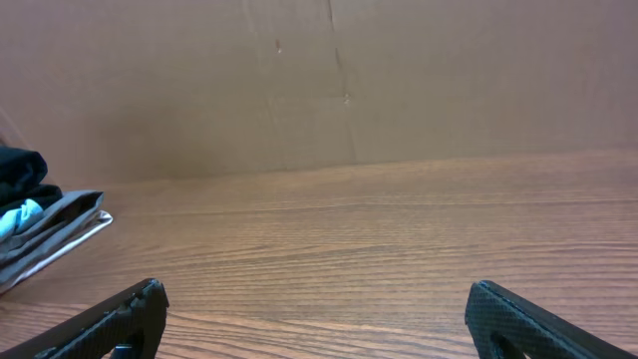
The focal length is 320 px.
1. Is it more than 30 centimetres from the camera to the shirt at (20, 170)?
Yes
